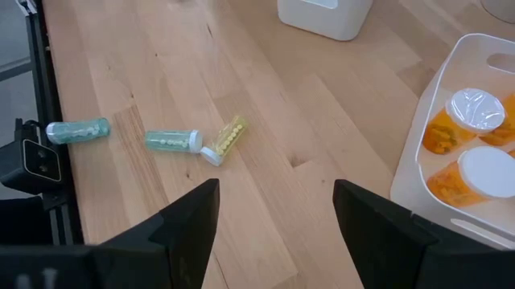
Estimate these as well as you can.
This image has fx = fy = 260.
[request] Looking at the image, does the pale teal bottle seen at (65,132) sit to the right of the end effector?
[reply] no
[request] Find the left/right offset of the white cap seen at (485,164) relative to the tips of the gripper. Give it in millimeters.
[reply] right 183 mm
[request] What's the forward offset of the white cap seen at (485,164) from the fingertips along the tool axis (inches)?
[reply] 4.1 in
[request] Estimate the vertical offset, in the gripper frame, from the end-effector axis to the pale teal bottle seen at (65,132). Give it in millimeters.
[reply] down 39 mm
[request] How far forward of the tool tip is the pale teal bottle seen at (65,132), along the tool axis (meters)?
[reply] 0.199 m
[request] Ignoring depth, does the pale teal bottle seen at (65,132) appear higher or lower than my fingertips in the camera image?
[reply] higher
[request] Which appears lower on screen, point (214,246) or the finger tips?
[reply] point (214,246)
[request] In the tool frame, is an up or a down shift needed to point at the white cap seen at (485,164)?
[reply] down
